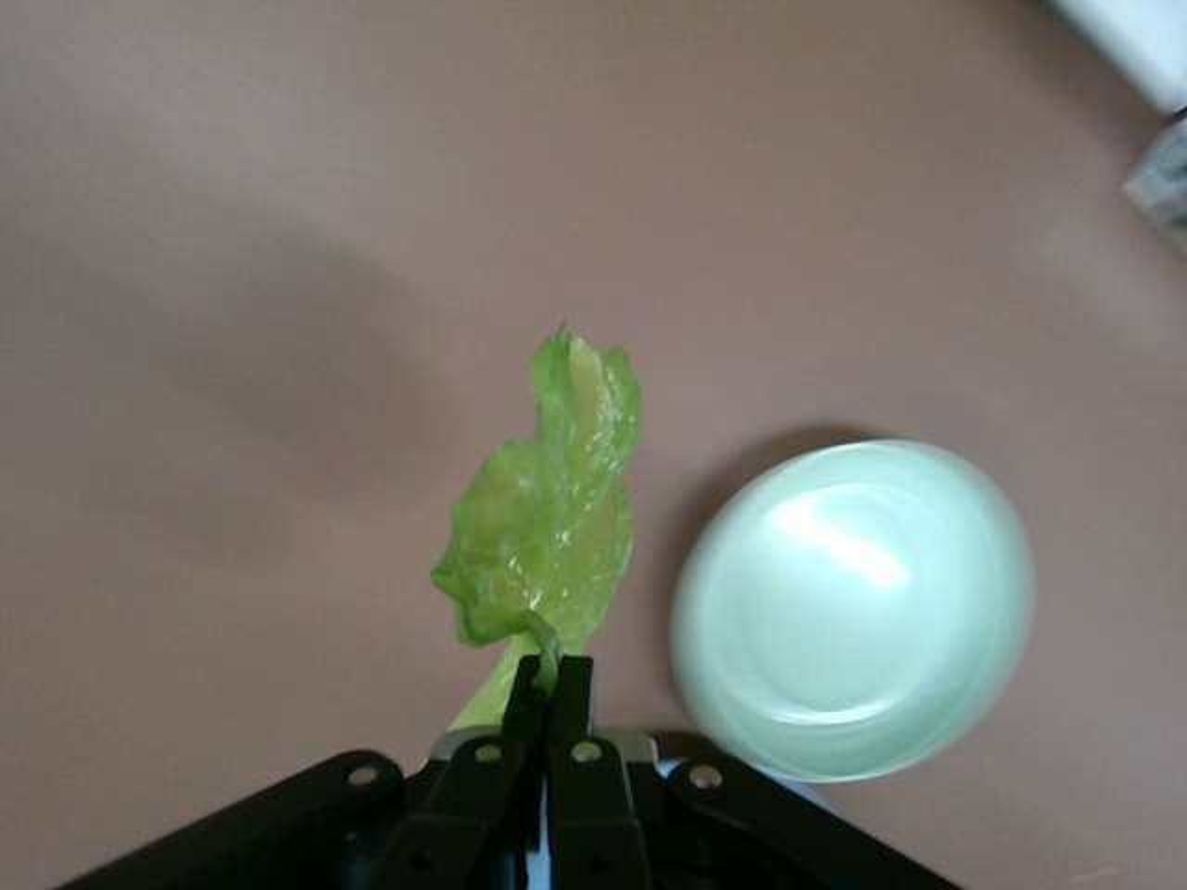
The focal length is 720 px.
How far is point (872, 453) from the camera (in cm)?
39.0
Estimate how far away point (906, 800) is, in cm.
45.4
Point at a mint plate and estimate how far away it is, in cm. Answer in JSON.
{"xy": [963, 559], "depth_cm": 41.9}
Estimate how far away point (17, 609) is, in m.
0.352
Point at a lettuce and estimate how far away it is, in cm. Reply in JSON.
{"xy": [546, 512], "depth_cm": 16.0}
